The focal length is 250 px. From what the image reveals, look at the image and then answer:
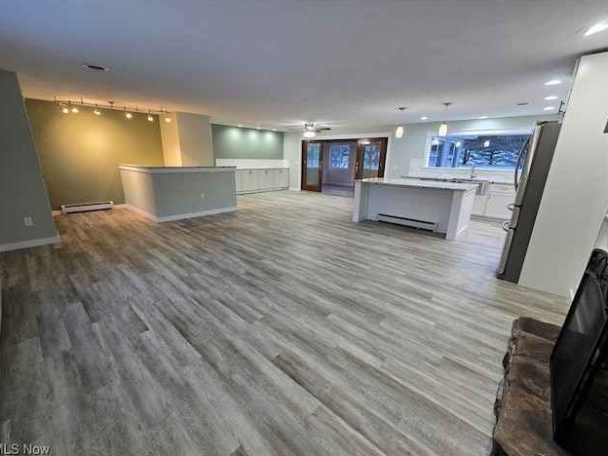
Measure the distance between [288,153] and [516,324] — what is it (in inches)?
371

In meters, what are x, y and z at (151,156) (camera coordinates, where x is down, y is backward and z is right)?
(-1.89, -6.60, -4.04)

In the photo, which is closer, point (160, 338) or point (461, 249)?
point (160, 338)

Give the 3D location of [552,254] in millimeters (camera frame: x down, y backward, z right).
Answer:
(286, -2714, 2646)

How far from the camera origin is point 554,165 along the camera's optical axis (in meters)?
2.55

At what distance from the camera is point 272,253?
3651 mm

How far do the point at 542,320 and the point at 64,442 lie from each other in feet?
11.5

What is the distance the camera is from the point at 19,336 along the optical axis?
1.89 metres

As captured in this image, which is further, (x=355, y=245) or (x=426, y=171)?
(x=426, y=171)

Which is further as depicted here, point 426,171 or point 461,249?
point 426,171

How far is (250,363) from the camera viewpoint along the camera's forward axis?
1705mm

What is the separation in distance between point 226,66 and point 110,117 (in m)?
4.77

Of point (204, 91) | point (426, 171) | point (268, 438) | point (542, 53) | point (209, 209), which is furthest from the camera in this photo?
point (426, 171)

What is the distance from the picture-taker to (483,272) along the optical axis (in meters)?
3.22

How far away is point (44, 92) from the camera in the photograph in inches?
166

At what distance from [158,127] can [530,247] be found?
25.9 feet

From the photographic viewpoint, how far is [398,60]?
8.48 ft

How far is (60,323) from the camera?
205cm

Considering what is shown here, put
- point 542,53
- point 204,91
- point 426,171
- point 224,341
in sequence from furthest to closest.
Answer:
point 426,171
point 204,91
point 542,53
point 224,341

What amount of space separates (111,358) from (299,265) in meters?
2.04

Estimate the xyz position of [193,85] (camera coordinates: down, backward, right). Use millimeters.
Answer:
(-2027, -3564, -1577)

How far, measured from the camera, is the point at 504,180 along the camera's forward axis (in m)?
6.01

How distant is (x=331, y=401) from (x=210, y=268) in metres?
2.19
